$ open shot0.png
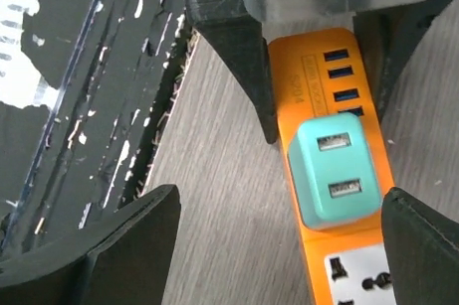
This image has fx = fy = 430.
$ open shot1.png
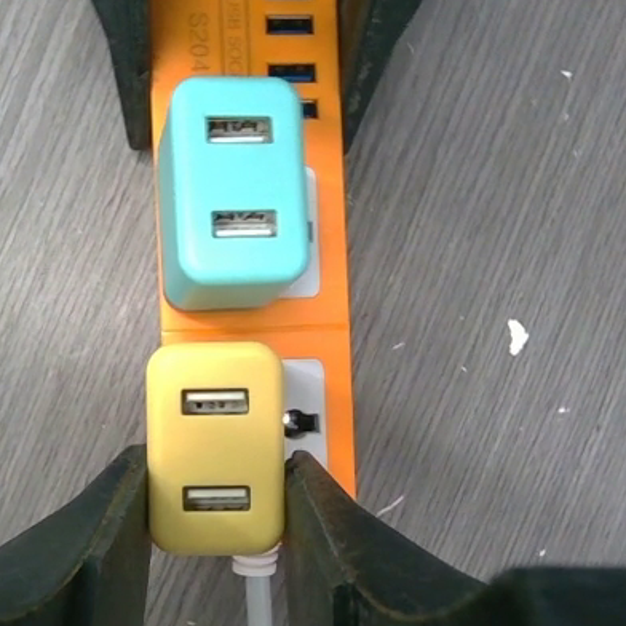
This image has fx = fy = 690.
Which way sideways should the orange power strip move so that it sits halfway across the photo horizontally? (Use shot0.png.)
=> left
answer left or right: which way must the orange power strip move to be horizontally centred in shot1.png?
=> right
